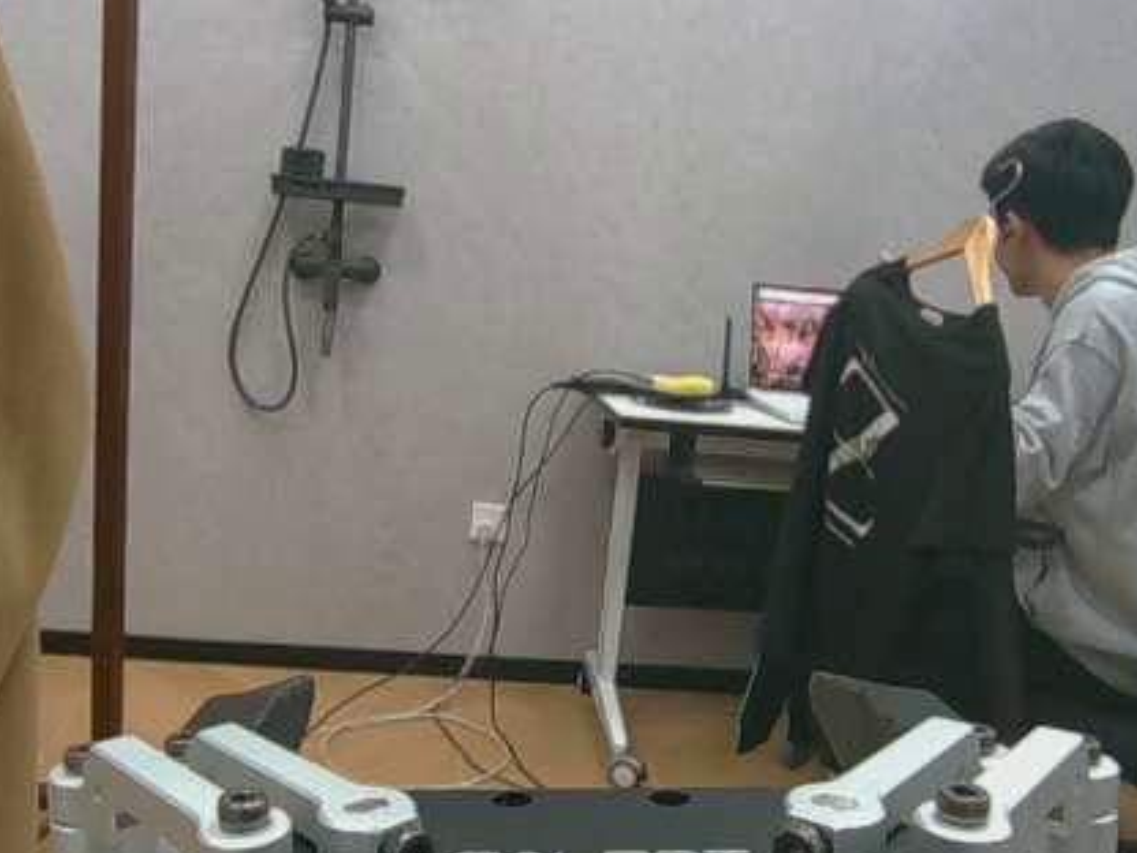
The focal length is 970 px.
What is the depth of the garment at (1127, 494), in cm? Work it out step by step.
Actual span ~ 62.5 cm
Endpoints: (1124, 252), (1130, 693)
Apparent span = sqrt((1130 - 1124)**2 + (693 - 252)**2) = 441 px
Distance = focal length * actual span / apparent span = 970 * 62.5 / 441 = 137.5 cm
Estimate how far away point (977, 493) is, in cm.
106.4
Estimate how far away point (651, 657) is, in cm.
232.1
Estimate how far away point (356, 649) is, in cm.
224.4
